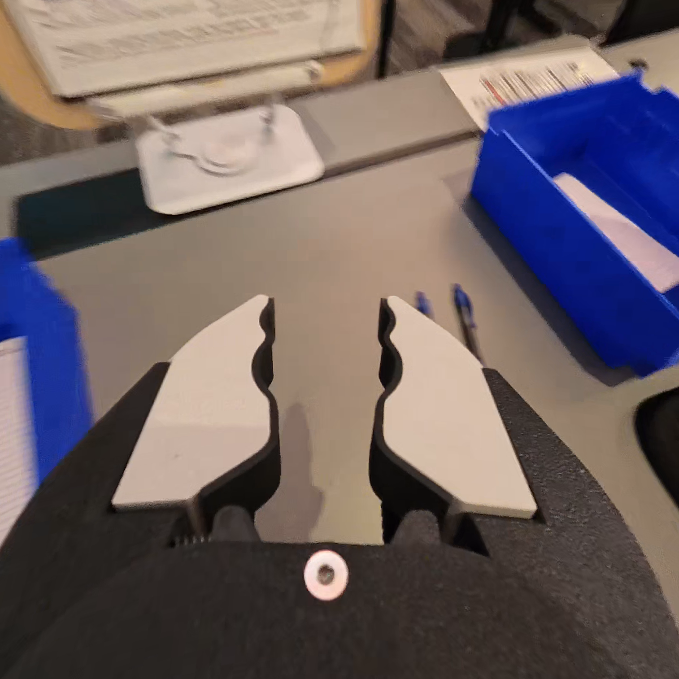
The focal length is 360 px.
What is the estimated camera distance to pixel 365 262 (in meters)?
0.414

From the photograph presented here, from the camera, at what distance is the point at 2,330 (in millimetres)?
355

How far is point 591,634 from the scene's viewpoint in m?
0.051

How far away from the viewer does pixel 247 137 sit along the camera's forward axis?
487 mm

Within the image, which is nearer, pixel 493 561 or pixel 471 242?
pixel 493 561

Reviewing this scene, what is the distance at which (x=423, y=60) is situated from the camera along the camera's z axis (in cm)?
181.4

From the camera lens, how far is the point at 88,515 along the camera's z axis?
6.0 cm

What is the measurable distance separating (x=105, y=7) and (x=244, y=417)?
381mm

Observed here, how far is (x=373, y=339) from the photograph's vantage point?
0.374 metres

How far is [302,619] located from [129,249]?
0.461 metres

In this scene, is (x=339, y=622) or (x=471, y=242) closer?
(x=339, y=622)

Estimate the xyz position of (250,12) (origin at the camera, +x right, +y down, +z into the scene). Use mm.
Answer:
(-78, -288, 300)

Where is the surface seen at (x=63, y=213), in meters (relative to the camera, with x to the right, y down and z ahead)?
(-0.344, -0.159, 0.431)

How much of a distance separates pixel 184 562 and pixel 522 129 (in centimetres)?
51.1

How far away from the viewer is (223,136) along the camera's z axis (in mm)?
483

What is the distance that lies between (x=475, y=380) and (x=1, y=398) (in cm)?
42.6

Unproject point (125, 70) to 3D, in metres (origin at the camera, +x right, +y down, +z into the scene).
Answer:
(-0.187, -0.236, 0.297)

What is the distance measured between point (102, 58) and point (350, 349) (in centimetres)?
33.6

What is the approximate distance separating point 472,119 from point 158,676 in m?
0.647

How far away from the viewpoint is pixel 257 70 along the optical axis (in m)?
0.328
